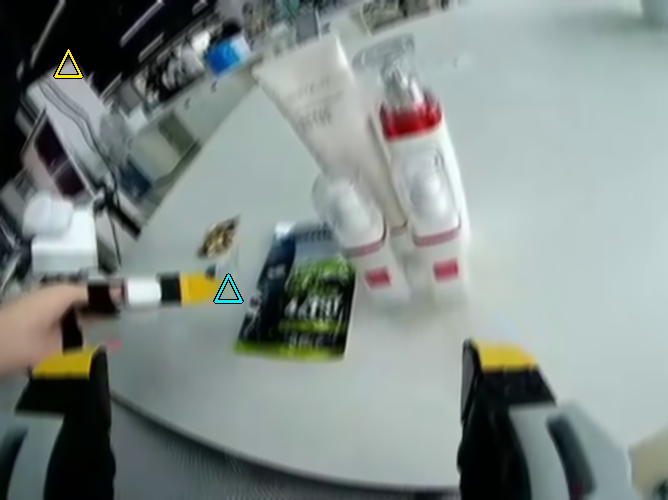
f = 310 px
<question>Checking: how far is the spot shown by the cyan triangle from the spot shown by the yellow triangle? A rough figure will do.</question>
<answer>~191 in</answer>
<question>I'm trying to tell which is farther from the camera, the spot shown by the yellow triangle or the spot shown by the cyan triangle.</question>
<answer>It would be the spot shown by the yellow triangle.</answer>
